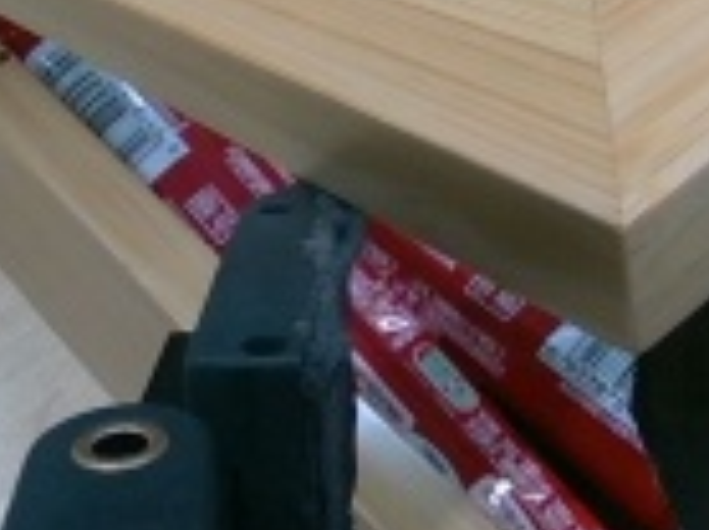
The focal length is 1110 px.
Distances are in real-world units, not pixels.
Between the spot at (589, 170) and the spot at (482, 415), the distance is 9.9 centimetres.
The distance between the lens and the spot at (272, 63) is 10.1 centimetres.
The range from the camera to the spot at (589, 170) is 8.3 centimetres.
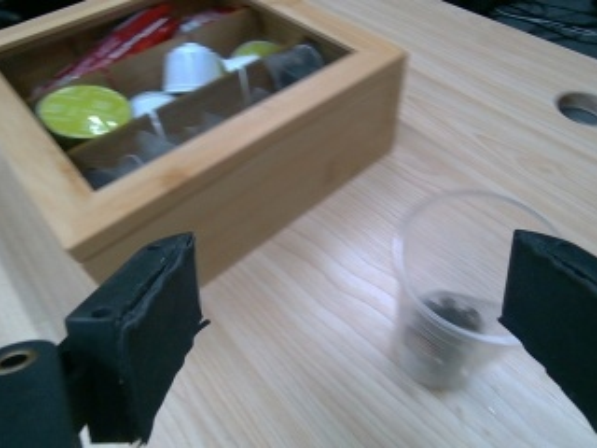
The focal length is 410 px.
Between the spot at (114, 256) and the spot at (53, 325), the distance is 9.4 centimetres.
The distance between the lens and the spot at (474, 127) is 34.0 centimetres.
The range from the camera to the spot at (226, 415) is 21.5 centimetres.
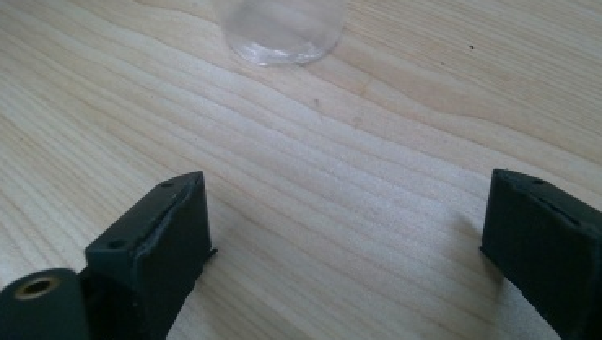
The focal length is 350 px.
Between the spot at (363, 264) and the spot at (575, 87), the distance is 10.5 centimetres.
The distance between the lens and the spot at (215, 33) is 14.5 centimetres.
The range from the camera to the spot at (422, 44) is 13.8 centimetres.
